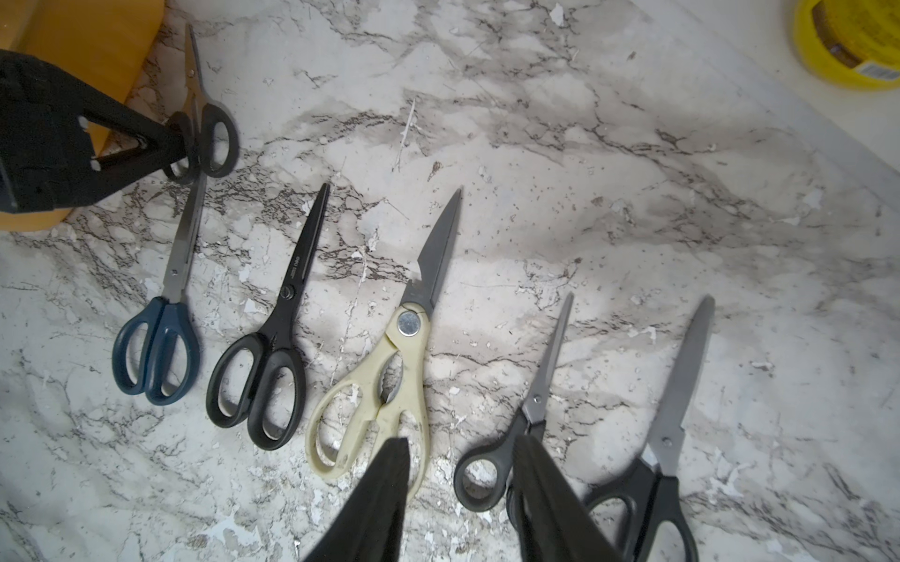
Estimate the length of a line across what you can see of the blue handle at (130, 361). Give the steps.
Actual size ≈ 5.9 cm
Opposite edges: (123, 392), (143, 309)
Size in the image = √((143 − 123)² + (392 − 309)²) = 85 px
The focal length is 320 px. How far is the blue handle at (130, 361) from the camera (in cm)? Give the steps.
Depth = focal length × actual size ÷ size in the image = 320 × 5.9 ÷ 85 = 22.2 cm
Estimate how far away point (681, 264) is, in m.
0.186
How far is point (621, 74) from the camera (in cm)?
19.3
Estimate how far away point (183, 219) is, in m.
0.233
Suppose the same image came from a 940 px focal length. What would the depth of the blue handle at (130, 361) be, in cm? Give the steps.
Depth = focal length × actual size ÷ size in the image = 940 × 5.9 ÷ 85 = 65.2 cm
